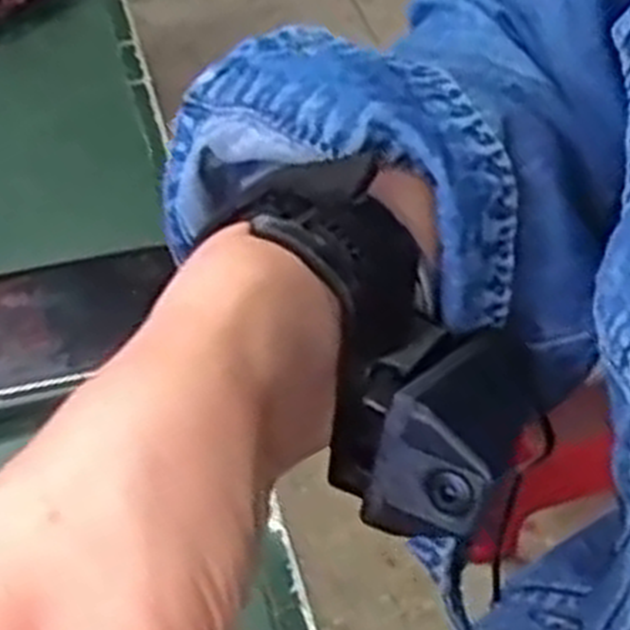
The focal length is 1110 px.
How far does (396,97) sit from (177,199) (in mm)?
69

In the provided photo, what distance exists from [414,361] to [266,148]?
0.071 m

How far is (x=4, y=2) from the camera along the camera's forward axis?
24.24 inches

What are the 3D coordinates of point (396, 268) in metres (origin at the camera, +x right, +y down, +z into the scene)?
(0.020, -0.011, 0.270)

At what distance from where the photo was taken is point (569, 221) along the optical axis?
1.036 ft

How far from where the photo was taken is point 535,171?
31.0cm

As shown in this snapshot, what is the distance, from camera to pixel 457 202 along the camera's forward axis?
10.89 inches

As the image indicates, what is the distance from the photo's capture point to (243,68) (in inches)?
12.34

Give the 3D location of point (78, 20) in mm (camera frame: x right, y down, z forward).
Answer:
(-129, -160, 625)

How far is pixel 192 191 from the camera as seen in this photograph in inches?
12.22

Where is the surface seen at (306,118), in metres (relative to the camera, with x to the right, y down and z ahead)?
(-0.002, -0.049, 0.286)

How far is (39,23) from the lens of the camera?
2.022ft

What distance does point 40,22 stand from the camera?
0.617m

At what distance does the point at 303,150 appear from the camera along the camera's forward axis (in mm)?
288
